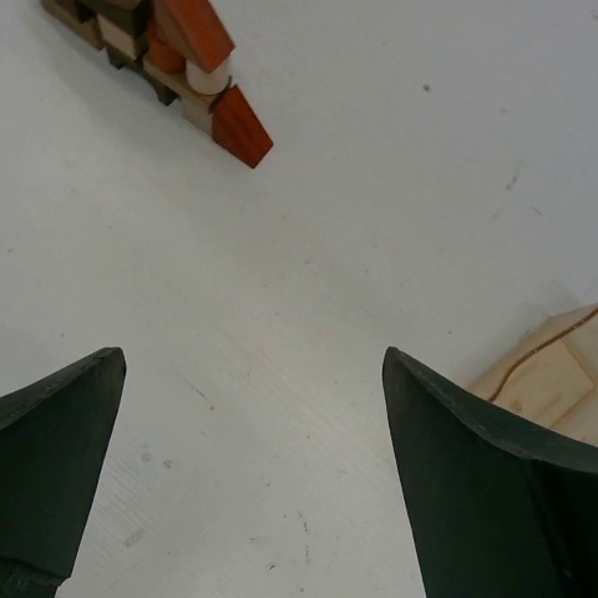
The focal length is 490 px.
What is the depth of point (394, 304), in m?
0.38
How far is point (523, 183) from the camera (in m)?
0.42
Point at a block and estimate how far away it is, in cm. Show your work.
Position in the image: (238, 131)
Edges: (218, 101), (257, 163)
Apparent size = √((257 - 218)² + (163 - 101)²) = 73 px
Physical size ≈ 5.7 cm
Distance = focal length × physical size / apparent size = 490 × 5.7 / 73 = 38.3 cm
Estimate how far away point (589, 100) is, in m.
0.45
